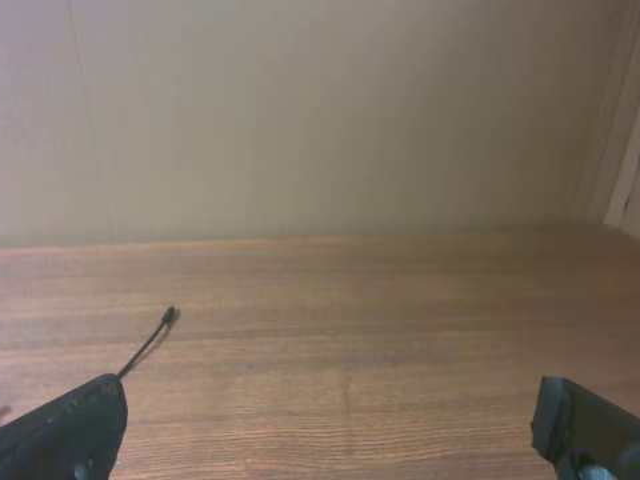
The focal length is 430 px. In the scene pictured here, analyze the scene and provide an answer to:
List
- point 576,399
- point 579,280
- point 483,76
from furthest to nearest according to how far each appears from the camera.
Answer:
point 483,76 > point 579,280 > point 576,399

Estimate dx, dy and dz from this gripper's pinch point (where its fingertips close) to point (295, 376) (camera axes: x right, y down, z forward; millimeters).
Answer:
(-24, 82, 276)

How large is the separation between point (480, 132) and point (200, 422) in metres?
0.52

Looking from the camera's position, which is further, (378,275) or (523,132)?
(523,132)

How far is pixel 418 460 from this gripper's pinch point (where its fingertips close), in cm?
24.0

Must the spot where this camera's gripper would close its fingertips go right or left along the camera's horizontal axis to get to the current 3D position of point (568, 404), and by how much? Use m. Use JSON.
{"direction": "right", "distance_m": 0.045}

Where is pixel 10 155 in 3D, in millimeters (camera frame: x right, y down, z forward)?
(-402, -110, 573)

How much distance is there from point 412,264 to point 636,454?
49.7 cm

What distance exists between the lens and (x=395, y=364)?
383 mm

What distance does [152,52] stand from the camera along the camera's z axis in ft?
1.76

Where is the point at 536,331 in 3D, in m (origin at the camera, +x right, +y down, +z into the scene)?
(0.219, 0.092, 0.425)

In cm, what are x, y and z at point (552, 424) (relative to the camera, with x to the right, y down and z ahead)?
(4.9, 3.8, 8.8)

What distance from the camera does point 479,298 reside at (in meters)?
0.48

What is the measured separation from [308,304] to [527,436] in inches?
9.56

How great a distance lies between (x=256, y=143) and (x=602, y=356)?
0.47 metres

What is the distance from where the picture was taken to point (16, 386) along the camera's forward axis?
1.198ft

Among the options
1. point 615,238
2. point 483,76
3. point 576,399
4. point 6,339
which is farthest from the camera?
point 615,238

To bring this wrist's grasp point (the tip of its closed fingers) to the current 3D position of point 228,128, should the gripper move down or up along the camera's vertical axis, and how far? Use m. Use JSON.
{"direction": "up", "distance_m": 0.184}

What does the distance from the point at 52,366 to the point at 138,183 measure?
286mm

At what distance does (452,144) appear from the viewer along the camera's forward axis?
2.034ft

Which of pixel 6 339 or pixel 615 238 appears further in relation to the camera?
pixel 615 238

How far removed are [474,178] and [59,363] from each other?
0.57 meters

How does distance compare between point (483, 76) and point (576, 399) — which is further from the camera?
point (483, 76)

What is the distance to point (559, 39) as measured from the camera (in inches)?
22.55

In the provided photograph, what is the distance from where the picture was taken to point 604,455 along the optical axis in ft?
0.23

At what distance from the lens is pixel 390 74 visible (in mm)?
572

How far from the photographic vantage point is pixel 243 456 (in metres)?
0.30
